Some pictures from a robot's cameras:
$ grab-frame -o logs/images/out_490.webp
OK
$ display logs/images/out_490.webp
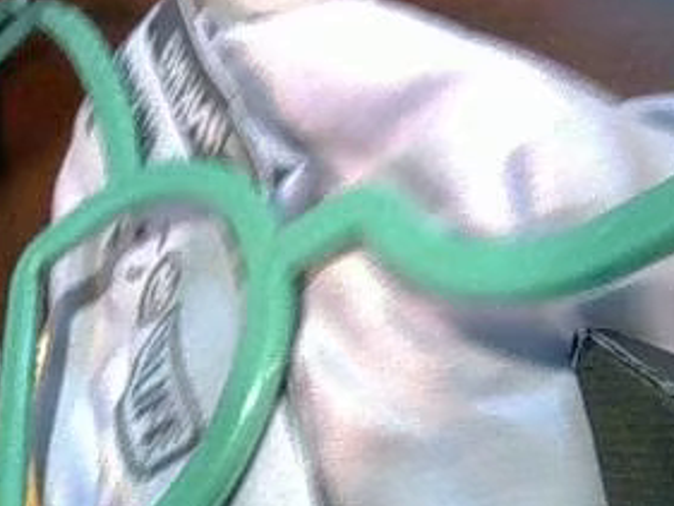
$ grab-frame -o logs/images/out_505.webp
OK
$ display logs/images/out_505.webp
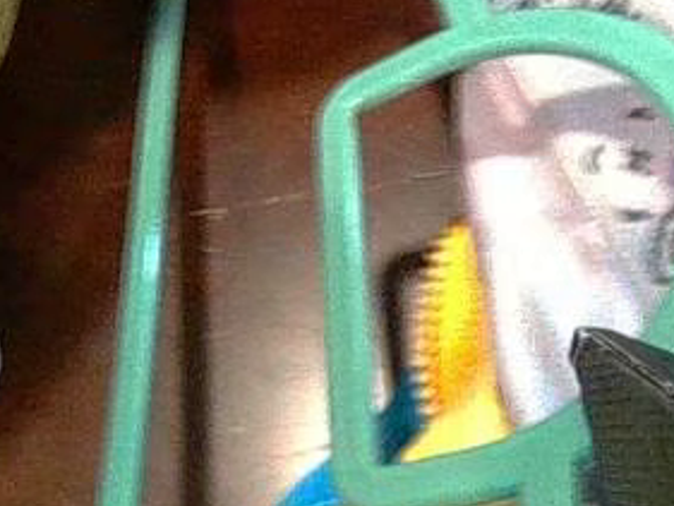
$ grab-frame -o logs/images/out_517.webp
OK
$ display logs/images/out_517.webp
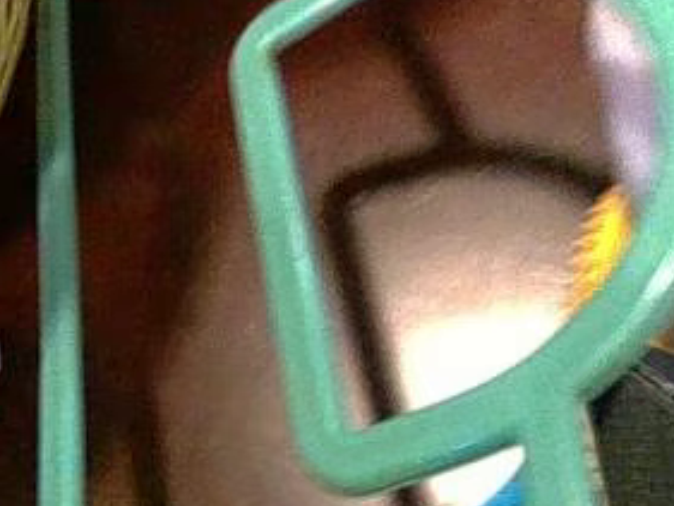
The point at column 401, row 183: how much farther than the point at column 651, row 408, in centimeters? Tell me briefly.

8.6 centimeters, approximately.

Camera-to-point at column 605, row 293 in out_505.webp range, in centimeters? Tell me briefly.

Roughly 14.5 centimeters from the viewpoint.

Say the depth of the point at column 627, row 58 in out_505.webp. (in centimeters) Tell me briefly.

Maybe 14.6 centimeters.

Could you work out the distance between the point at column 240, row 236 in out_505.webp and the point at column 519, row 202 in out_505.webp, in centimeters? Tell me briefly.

It comes to 7.9 centimeters.

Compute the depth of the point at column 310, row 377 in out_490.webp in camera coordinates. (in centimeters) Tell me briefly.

I'd estimate 11.9 centimeters.

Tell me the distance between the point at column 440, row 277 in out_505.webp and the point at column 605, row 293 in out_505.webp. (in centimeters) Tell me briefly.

About 5.4 centimeters, straight-line.

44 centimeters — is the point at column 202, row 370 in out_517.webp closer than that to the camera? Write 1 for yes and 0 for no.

1

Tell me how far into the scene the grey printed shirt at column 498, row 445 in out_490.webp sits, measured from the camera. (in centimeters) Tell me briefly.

It's roughly 11.1 centimeters from the lens.

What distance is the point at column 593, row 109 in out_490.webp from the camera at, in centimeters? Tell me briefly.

It's 13.4 centimeters away.

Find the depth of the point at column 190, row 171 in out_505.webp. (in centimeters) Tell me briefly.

It's about 23.2 centimeters away.

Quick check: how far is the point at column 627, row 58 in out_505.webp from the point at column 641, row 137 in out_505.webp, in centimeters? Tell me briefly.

I get 1.3 centimeters.

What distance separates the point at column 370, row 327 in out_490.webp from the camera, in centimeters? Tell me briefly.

Estimated at 12.0 centimeters.

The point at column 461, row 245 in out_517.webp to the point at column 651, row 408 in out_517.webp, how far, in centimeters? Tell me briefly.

8.2 centimeters

